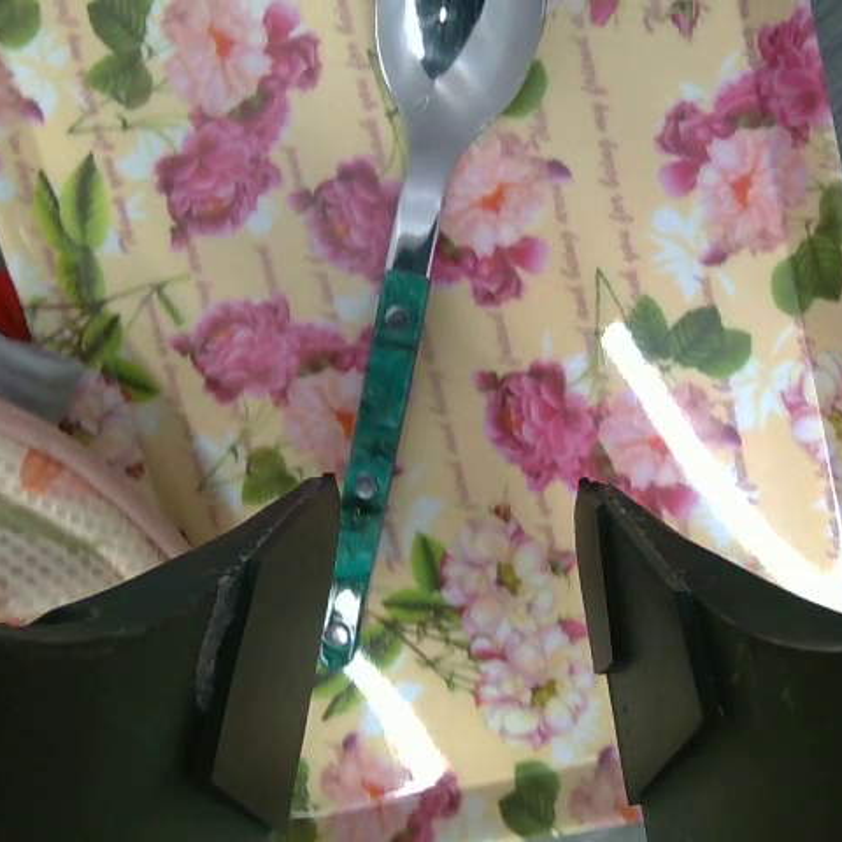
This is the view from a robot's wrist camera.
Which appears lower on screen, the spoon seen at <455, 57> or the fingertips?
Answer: the fingertips
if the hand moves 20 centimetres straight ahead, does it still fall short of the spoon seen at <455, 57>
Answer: no
